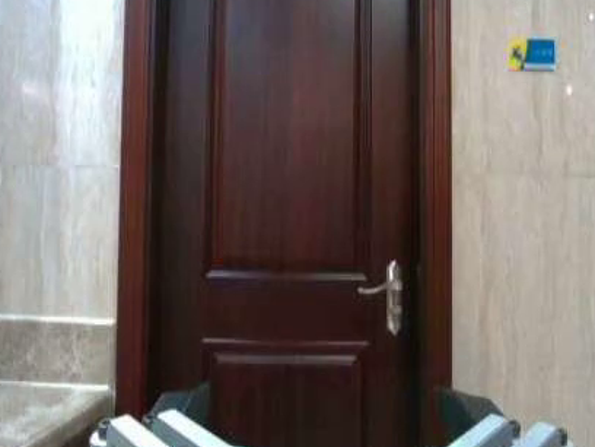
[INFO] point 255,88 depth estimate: 128.9 cm
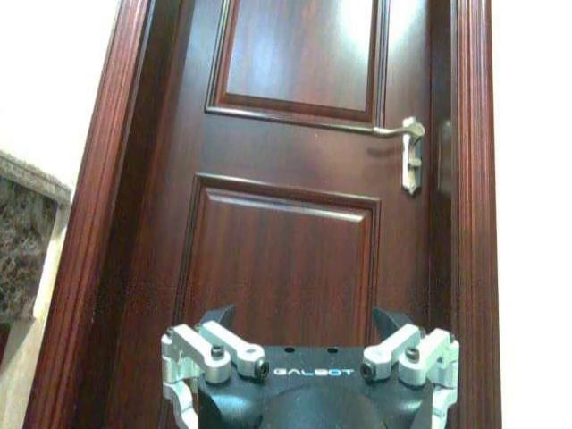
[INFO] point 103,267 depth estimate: 56.7 cm
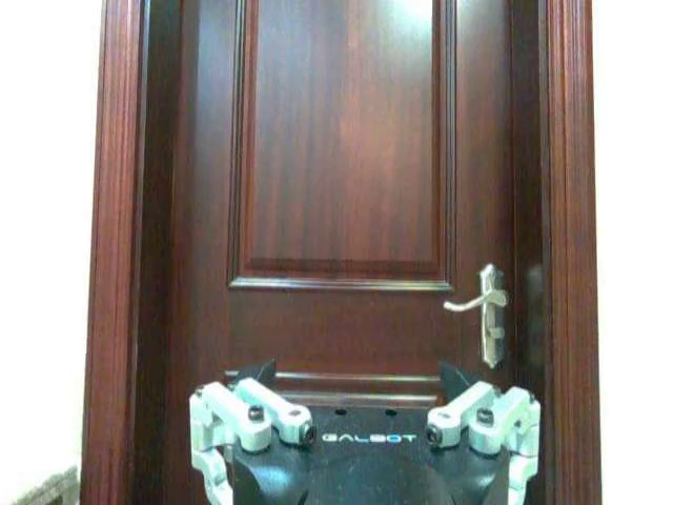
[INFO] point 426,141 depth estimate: 67.1 cm
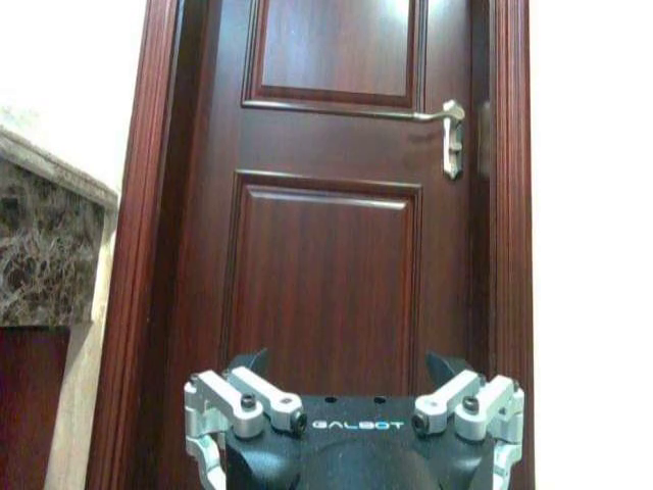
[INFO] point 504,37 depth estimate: 69.6 cm
